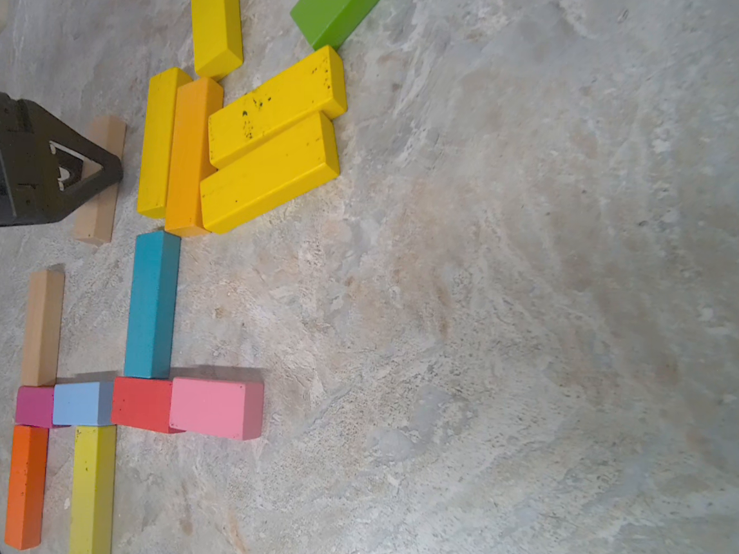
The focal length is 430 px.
Input: What is the Euclidean distance between the point at 6,525 and the point at 192,156 (inches)? Return JSON.
Output: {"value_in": 12.5}
Input: i need the depth for the point at 620,534
Measure in inches. Return JSON.
Output: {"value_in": 5.9}
Input: From the camera, how far is the point at 192,156 (inches)? Return JSON.
Output: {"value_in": 11.0}
Input: how about the point at 721,193, is it farther than 10 inches from the camera
Return JSON.
Output: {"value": false}
Input: What's the range from the camera to the point at 456,267 (inches)? Return JSON.
Output: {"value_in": 7.8}
Input: Tell me: the point at 6,525 or the point at 542,477, which is nearer the camera? Return JSON.
Output: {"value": "point at 542,477"}
